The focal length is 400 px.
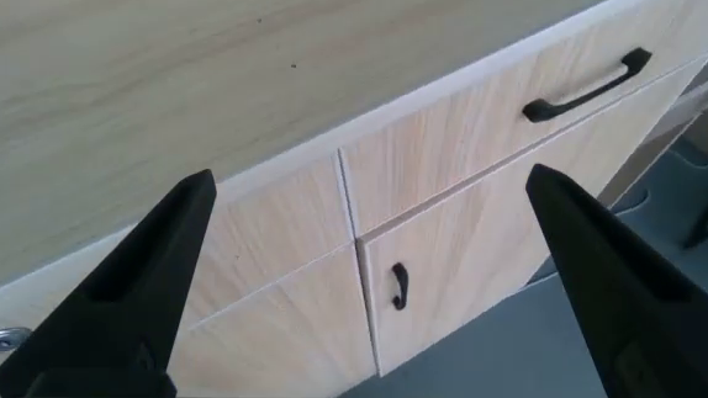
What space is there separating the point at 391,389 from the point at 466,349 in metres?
0.219

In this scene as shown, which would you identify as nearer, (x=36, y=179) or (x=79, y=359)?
(x=79, y=359)

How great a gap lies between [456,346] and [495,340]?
0.102 m

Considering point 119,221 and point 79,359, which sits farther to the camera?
point 119,221

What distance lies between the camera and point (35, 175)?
249 mm

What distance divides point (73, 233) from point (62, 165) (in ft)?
0.175

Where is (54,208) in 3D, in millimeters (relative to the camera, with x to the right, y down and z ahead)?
(-180, 6, 238)

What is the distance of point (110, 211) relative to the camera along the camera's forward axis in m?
0.238

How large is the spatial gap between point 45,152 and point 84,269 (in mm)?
93

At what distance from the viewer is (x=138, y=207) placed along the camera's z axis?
0.241 meters

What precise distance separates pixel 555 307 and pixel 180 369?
1.011 meters

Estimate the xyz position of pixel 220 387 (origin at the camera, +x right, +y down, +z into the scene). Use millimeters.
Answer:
(-170, 240, 506)

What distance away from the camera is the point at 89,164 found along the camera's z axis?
25.4cm

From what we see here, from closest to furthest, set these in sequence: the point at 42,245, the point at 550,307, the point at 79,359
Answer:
the point at 79,359
the point at 42,245
the point at 550,307

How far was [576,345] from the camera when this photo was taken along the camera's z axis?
105.8 centimetres

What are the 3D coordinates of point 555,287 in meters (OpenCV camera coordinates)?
(0.563, 0.249, 1.140)

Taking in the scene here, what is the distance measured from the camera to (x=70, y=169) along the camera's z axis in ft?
0.828

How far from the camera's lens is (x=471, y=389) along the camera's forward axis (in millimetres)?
989

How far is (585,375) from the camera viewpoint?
1.019m

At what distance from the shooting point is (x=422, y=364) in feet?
3.346

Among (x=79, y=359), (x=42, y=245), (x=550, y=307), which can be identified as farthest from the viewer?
(x=550, y=307)

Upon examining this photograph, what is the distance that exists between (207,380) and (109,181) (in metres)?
0.313
